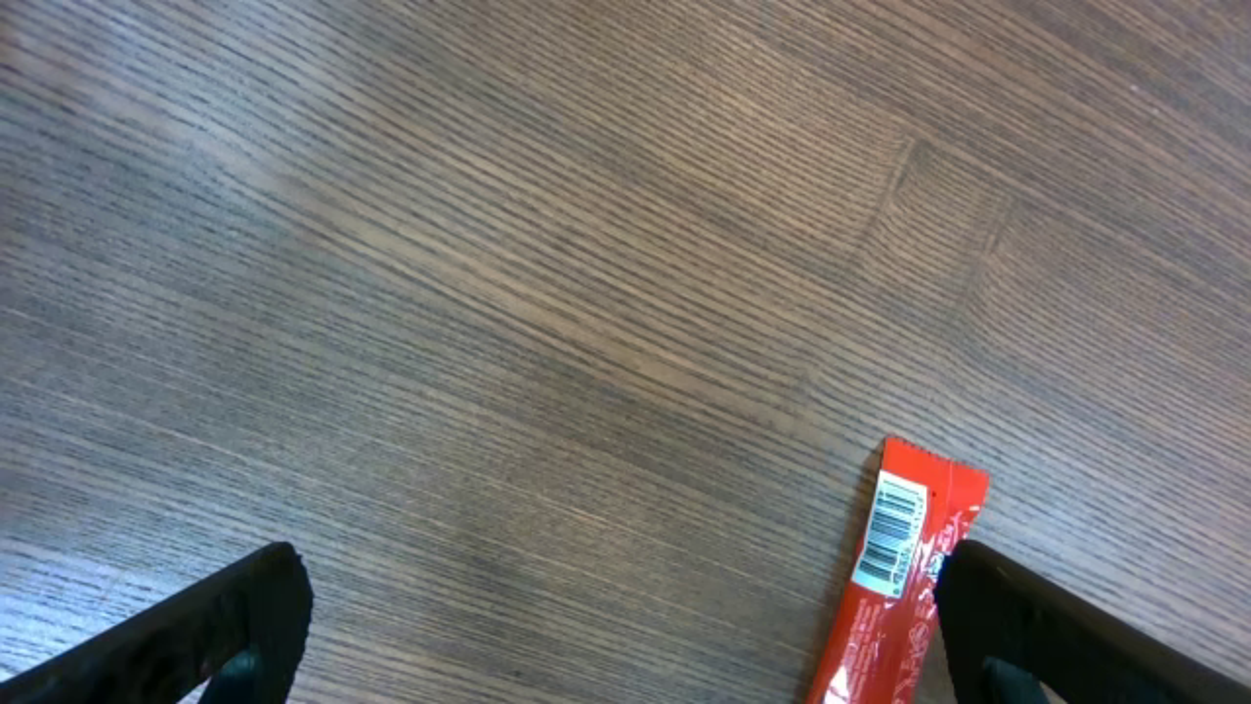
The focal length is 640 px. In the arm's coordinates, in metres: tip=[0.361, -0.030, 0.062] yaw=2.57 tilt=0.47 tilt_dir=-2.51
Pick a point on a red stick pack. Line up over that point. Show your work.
Red stick pack: pixel (931, 489)
Going straight down, the gripper lands at: (575, 474)
Error right in the picture ≈ 0.102 m
Error up in the picture ≈ -0.007 m
Picture right, in the arm's axes = (cos(yaw), sin(yaw)) = (cos(2.57), sin(2.57)) = (-0.841, 0.541)
Picture up, in the arm's axes = (-sin(yaw), cos(yaw)) = (-0.541, -0.841)
Move = error right × picture right + error up × picture up = 0.102 × (-0.841, 0.541) + (-0.007) × (-0.541, -0.841) = (-0.082, 0.061) m
New position = tip + move = (0.361, -0.030) + (-0.082, 0.061) = (0.279, 0.031) m
Length of the move = √((-0.082)² + 0.061²) = 0.102 m
Lined up before moving (within 0.02 m)? 0.102 ≥ 0.02, so no
